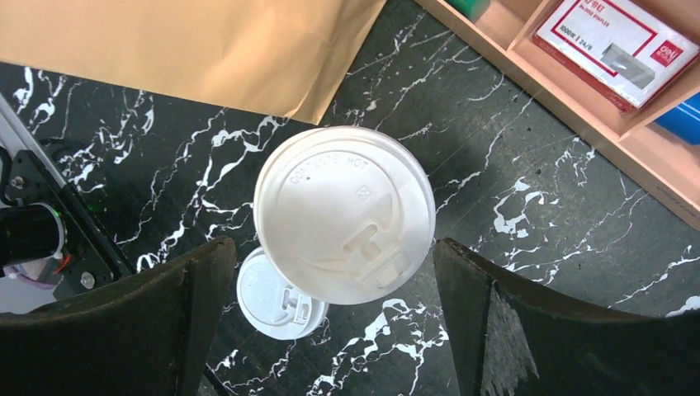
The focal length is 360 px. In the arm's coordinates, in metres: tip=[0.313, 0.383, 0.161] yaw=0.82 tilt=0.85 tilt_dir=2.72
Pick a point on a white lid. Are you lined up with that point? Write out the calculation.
White lid: pixel (343, 202)
Spot straight below the gripper: (352, 234)
Error right in the image ≈ -0.003 m
Error up in the image ≈ 0.015 m
Image right, in the arm's axes = (cos(yaw), sin(yaw)) = (cos(0.82), sin(0.82)) = (0.682, 0.731)
Image up, in the arm's axes = (-sin(yaw), cos(yaw)) = (-0.731, 0.682)
Move = error right × image right + error up × image up = -0.003 × (0.682, 0.731) + 0.015 × (-0.731, 0.682) = (-0.013, 0.008) m
Goal = tip + move = (0.313, 0.383) + (-0.013, 0.008) = (0.300, 0.391) m
Length of the move = √((-0.013)² + 0.008²) = 0.015 m
Lined up (within 0.02 m)? 0.015 < 0.02, so yes
